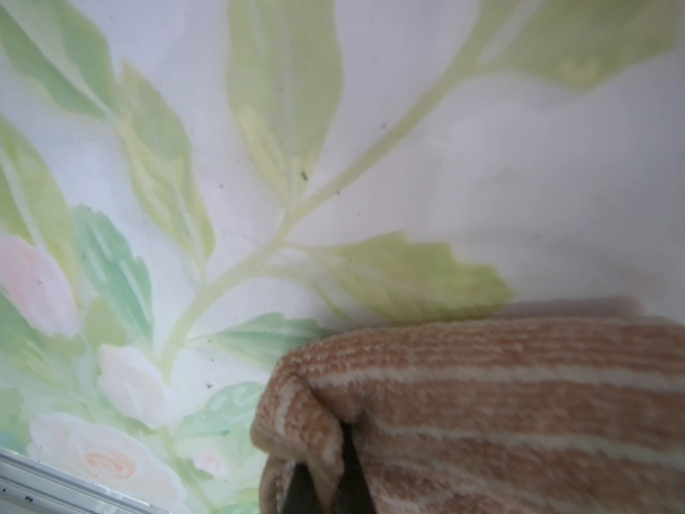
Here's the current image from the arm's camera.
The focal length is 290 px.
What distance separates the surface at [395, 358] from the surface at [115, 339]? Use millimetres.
about 104 millimetres

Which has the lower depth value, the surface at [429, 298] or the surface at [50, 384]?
the surface at [429, 298]

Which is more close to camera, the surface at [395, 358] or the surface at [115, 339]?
the surface at [395, 358]

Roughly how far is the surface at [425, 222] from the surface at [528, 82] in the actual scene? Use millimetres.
about 32 millimetres

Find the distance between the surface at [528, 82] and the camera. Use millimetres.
about 59 millimetres

